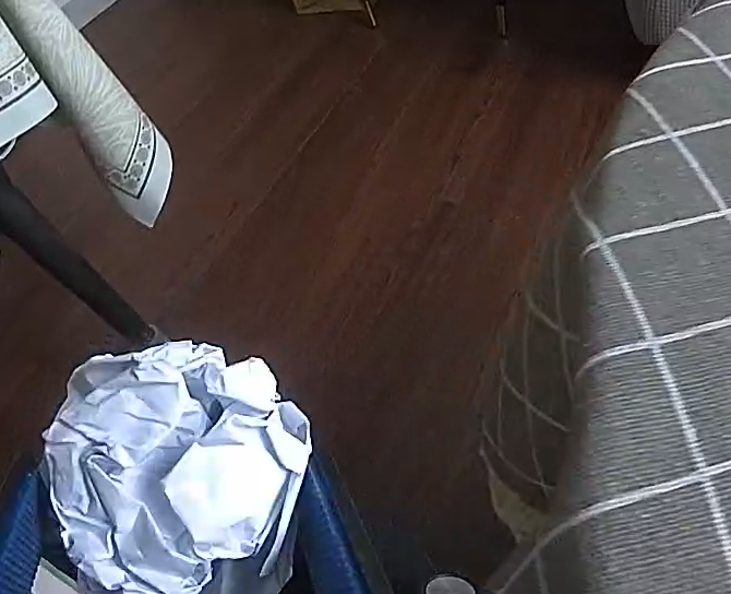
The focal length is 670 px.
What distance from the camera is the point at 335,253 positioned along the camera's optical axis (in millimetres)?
936

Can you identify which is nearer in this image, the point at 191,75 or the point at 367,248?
the point at 367,248

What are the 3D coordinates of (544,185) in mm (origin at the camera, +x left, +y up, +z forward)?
(-268, 157, 948)

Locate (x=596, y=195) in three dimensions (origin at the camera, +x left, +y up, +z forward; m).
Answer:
(-0.065, 0.027, 0.177)

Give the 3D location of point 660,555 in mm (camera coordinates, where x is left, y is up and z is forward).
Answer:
(-59, -46, 111)

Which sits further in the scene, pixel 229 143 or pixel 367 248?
pixel 229 143

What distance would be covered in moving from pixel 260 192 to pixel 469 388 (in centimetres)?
50.4

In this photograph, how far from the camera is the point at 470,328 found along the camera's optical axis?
31.89 inches

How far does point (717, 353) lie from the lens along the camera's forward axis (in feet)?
0.448

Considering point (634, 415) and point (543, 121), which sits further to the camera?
point (543, 121)

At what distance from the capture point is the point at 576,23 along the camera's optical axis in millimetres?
1233

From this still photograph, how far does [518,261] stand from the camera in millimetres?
863

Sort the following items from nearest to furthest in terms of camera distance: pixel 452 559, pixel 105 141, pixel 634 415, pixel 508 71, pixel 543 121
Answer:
pixel 634 415 < pixel 105 141 < pixel 452 559 < pixel 543 121 < pixel 508 71

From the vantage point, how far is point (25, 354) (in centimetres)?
91.5

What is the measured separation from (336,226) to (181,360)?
873 mm

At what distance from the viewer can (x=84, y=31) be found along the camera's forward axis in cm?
180.6

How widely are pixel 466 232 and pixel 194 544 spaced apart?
848mm

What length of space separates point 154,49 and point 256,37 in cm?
29.9

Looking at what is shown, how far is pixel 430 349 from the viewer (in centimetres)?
80.0

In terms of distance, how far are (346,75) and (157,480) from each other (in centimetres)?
124.7

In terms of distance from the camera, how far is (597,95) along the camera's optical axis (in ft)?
3.491

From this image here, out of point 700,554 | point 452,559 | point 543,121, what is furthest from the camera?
point 543,121

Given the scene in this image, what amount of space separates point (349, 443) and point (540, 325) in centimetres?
53.7
